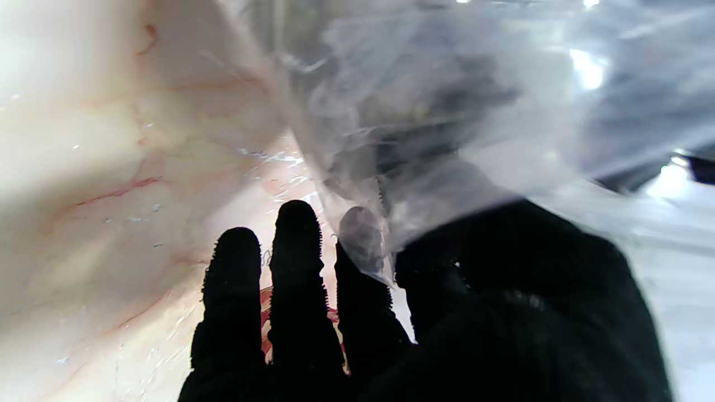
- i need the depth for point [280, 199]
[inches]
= 10.3
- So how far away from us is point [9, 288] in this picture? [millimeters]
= 114
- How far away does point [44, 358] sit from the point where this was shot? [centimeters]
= 12.9
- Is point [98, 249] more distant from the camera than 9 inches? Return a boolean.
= False
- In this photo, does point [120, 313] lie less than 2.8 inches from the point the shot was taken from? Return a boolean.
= False
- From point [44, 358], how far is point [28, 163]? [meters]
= 0.085
